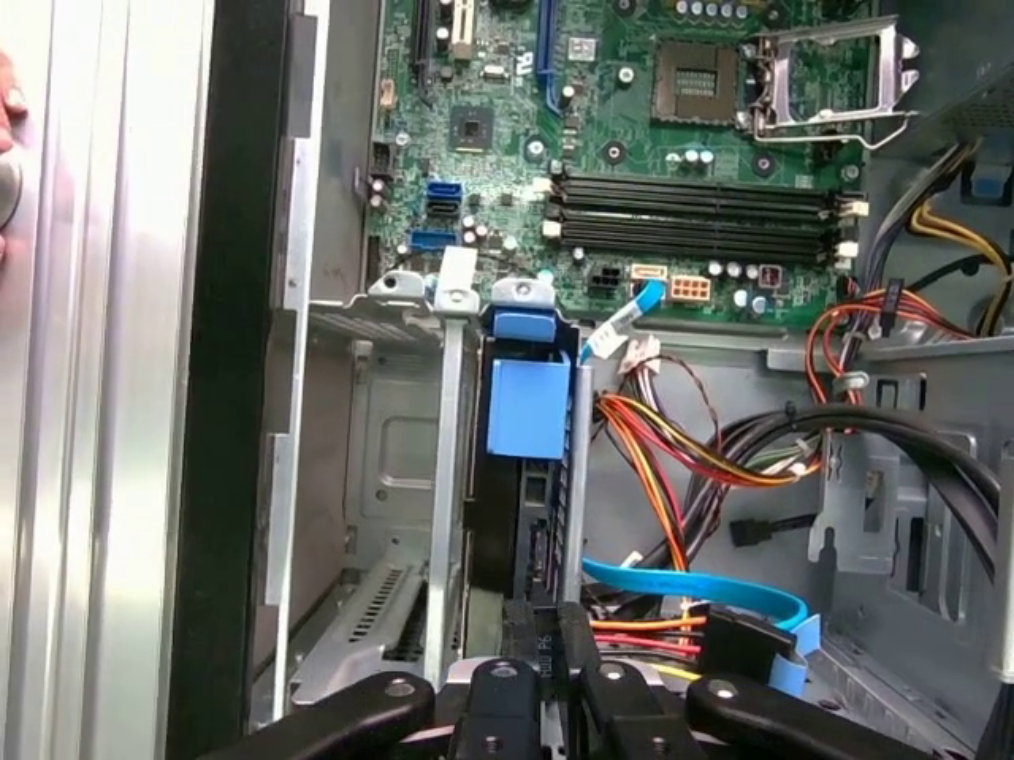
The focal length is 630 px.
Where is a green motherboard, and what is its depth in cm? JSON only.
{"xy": [480, 117], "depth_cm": 30.7}
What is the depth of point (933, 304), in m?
0.319
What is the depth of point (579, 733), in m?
0.104
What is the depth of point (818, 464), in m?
0.271
